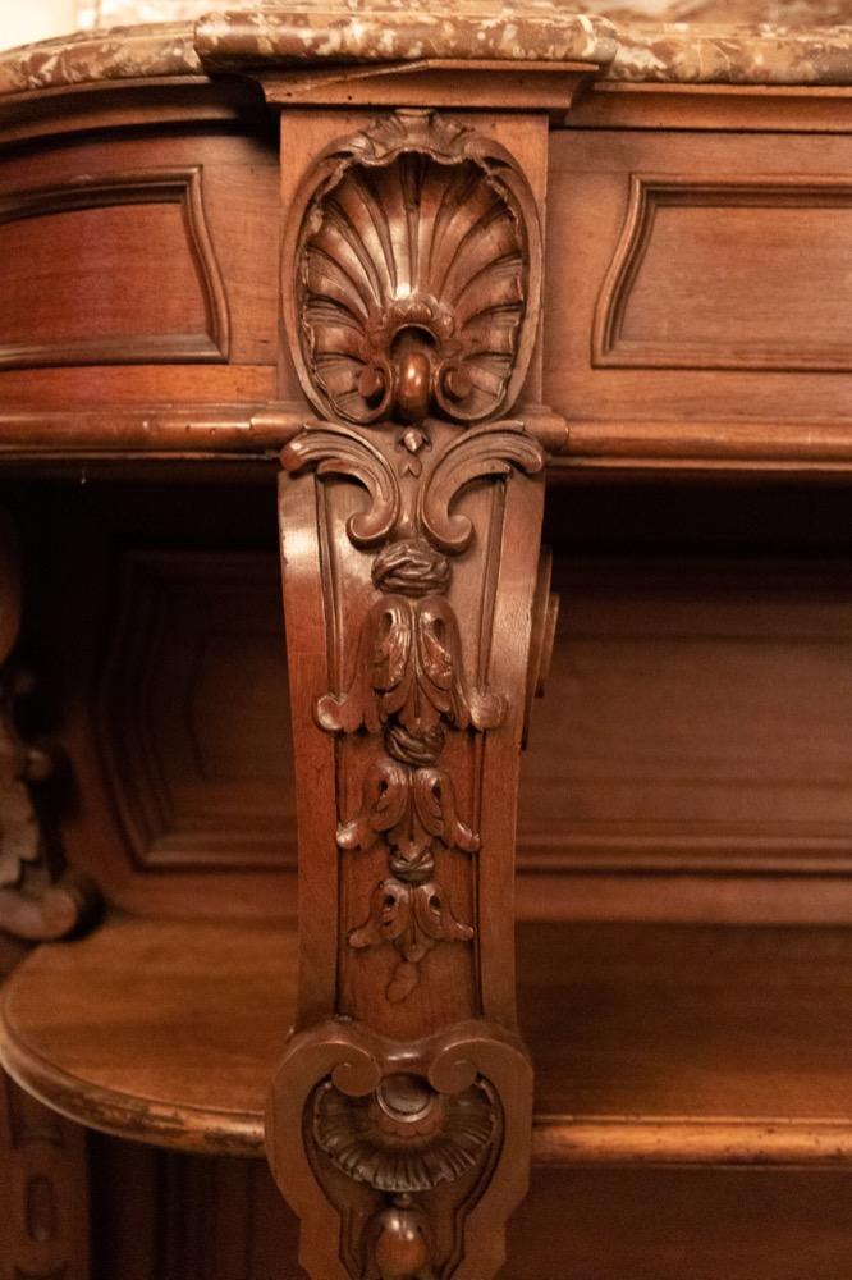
Relative to the camera, is the carved foliage ornament at pixel (416, 275) farther off than point (160, 563)? Write 1 for yes and 0 for no. -> 0
Would the recessed wooden panel at pixel (200, 712) be more than 2000 mm from the camera in this shot? Write 1 for yes and 0 for no. -> 0
Find the depth of point (229, 653). Answer in mm. -> approximately 1002 mm
